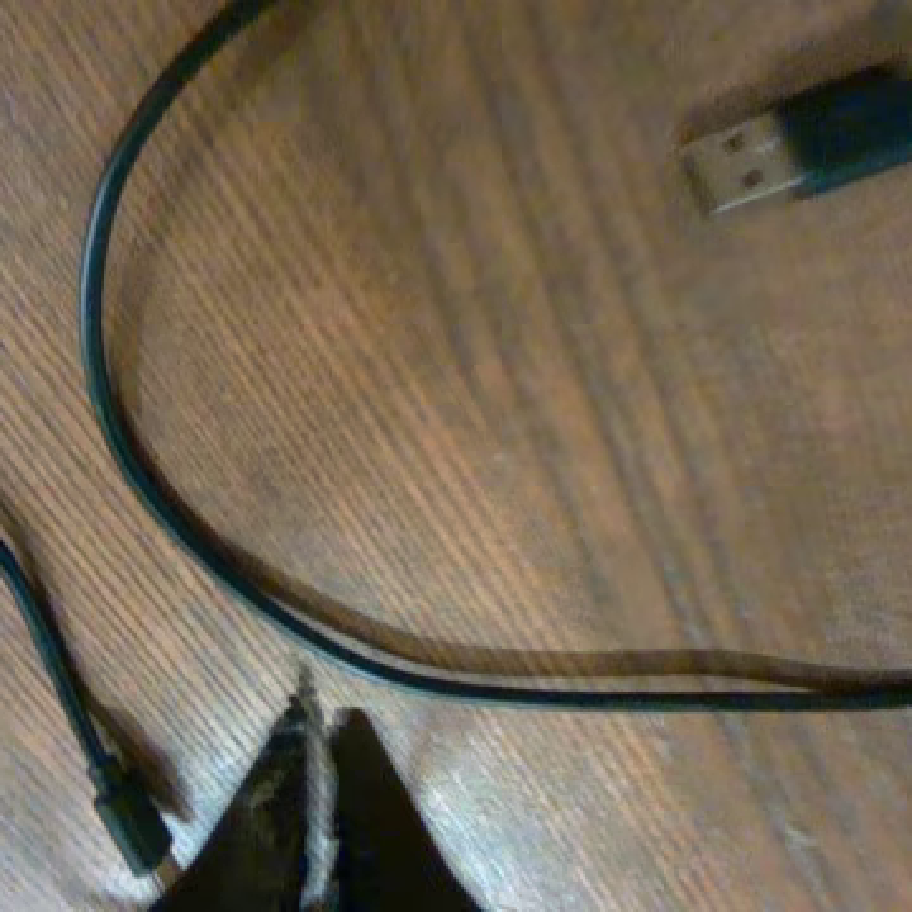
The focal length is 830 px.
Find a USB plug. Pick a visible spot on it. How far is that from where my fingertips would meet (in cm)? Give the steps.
Where the fingertips would meet: at (333, 748), depth ≈ 9.5 cm
USB plug: at (842, 130), depth ≈ 12.0 cm
Forward = object depth - fingertip depth = 12.0 - 9.5 = 2.5 cm
Right of the fingertips ≈ 7.5 cm
Down from the fingertips ≈ -8.2 cm
Total distance = √(forward² + right² + down²) = √(2.5² + 7.5² + (-8.2)²) = 11.4 cm
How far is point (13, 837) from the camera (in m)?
0.157
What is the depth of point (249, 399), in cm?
13.4
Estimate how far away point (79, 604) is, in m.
0.143
